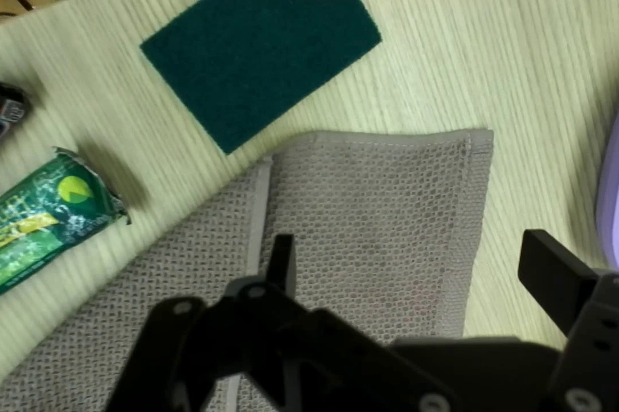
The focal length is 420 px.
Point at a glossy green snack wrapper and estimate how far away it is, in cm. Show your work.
Pixel: (39, 224)
Edge pixels: (10, 188), (51, 260)
Apparent size = sqrt((51 - 10)**2 + (260 - 188)**2) = 83 px
True size ~ 4.2 cm
Distance from the camera = focal length * true size / apparent size = 420 * 4.2 / 83 = 21.3 cm
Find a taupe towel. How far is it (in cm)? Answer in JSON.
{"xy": [371, 217], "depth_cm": 26.8}
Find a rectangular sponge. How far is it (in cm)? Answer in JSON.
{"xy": [262, 63], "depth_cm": 22.2}
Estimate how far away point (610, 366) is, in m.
0.076
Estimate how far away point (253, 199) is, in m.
0.232
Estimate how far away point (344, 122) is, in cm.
25.5
